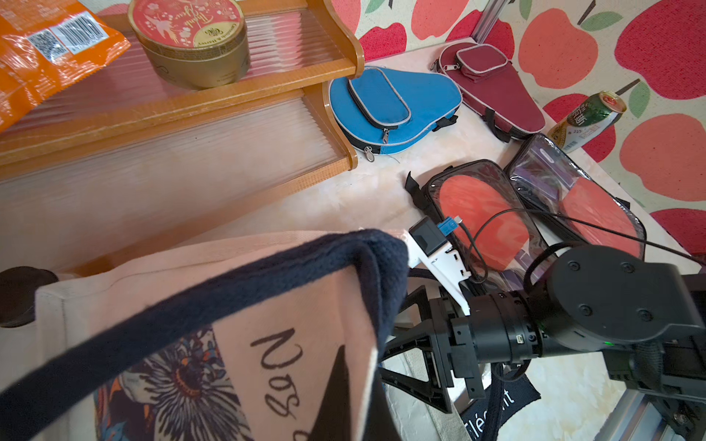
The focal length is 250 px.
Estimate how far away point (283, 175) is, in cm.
39.1
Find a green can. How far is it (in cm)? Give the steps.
Position in the image: (601, 109)
Edge pixels: (576, 108), (598, 134)
Span in the image = sqrt((598 - 576)^2 + (134 - 108)^2) = 34 px
True span: about 6.2 cm
Distance from the camera = focal length * true span / span in the image = 250 * 6.2 / 34 = 45.6 cm
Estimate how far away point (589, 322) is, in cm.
15.0
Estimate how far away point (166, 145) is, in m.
0.378
